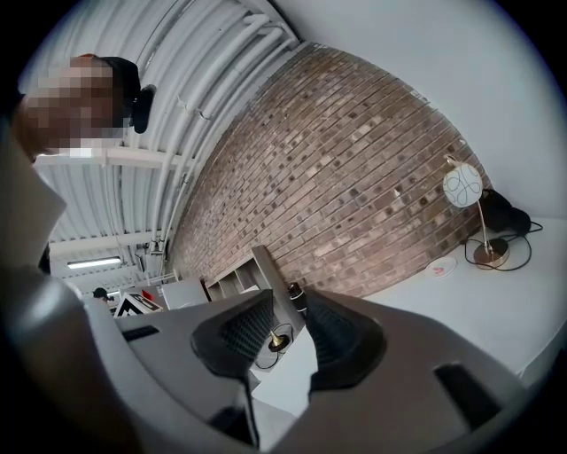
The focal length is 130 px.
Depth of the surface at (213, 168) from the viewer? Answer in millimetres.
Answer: 1299 millimetres.
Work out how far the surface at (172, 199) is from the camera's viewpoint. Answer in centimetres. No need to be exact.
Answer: 150 centimetres.
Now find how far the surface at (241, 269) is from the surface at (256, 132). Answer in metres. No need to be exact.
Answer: 1.10 metres.
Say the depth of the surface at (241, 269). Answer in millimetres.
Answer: 996 millimetres.
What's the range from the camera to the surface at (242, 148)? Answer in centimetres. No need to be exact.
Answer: 104 centimetres.
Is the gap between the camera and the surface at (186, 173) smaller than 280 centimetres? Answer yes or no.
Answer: Yes.
